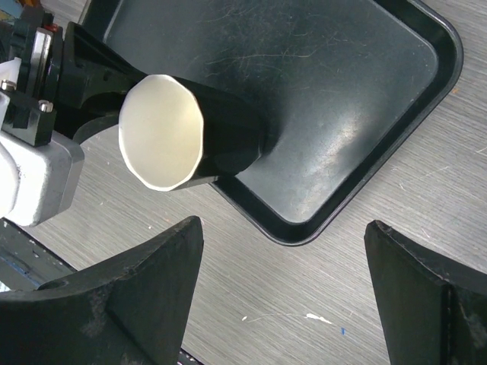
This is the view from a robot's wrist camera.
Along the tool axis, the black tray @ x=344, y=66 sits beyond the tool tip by 19.3 cm.
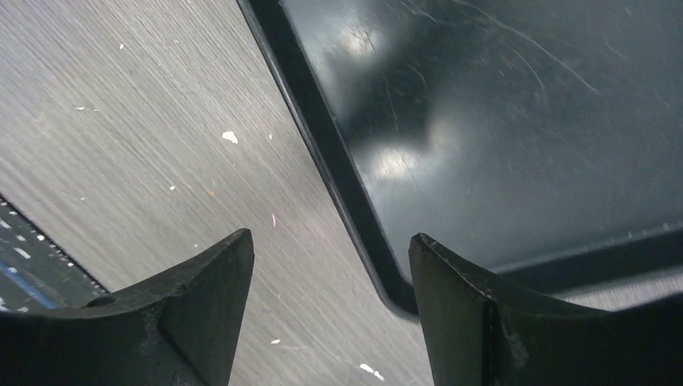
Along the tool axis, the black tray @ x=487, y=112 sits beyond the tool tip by 8.4 cm.
